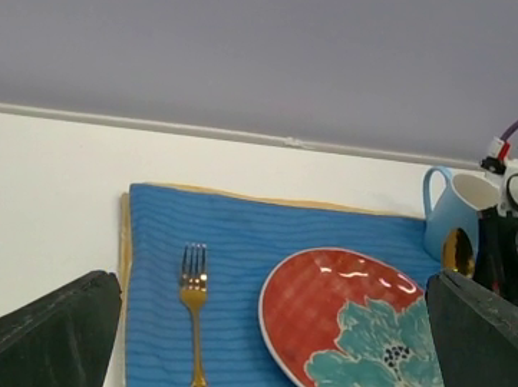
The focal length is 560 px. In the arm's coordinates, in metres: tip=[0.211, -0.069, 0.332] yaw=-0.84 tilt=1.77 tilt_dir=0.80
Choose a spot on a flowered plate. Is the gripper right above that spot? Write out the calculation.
Flowered plate: pixel (343, 320)
Where the gripper would land: below the picture
Offset right in the picture: about 0.159 m
Offset up in the picture: about 0.282 m
Picture right, in the arm's axes = (cos(yaw), sin(yaw)) = (cos(-0.84), sin(-0.84)) = (0.667, -0.745)
Picture up, in the arm's axes = (-sin(yaw), cos(yaw)) = (0.745, 0.667)
Move = offset right * picture right + offset up * picture up = 0.159 * (0.667, -0.745) + 0.282 * (0.745, 0.667) = (0.316, 0.070) m
New position = tip + move = (0.211, -0.069) + (0.316, 0.070) = (0.527, 0.001) m
Distance to move = sqrt(0.316^2 + 0.070^2) = 0.324 m
Lined up (within 0.02 m)? 0.324 >= 0.02, so no
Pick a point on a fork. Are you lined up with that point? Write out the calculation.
Fork: pixel (194, 277)
Where the gripper would land: below the picture
Offset right in the picture: about -0.001 m
Offset up in the picture: about 0.296 m
Picture right, in the arm's axes = (cos(yaw), sin(yaw)) = (cos(-0.84), sin(-0.84)) = (0.667, -0.745)
Picture up, in the arm's axes = (-sin(yaw), cos(yaw)) = (0.745, 0.667)
Move = offset right * picture right + offset up * picture up = -0.001 * (0.667, -0.745) + 0.296 * (0.745, 0.667) = (0.220, 0.198) m
New position = tip + move = (0.211, -0.069) + (0.220, 0.198) = (0.431, 0.129) m
Distance to move = sqrt(0.220^2 + 0.198^2) = 0.296 m
Lined up (within 0.02 m)? 0.296 >= 0.02, so no
